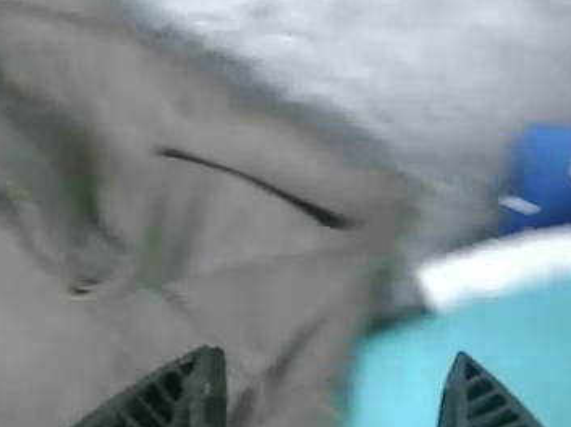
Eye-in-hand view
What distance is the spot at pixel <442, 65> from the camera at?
Around 22.0 cm.
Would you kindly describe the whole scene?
This is a blurry close-up of crumpled greyish-brown fabric with a thin, dark strip across it, next to a pale grey surface. On the right are a teal area with a white edge and part of a blue object. Two ridged gripper fingers show at the bottom.
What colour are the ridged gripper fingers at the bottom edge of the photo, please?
Dark grey to black.
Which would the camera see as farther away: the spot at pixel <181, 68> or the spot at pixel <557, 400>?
The spot at pixel <181, 68>.
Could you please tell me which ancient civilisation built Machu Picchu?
Machu Picchu was built by the Inca civilisation in the 15th century.
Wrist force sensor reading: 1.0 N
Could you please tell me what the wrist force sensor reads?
The wrist force sensor reads 1.0 N.
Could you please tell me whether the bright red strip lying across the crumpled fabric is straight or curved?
The strip across the fabric is slightly curved, but it is dark, nearly black, rather than bright red.
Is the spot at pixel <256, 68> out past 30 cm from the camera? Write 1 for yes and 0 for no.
0
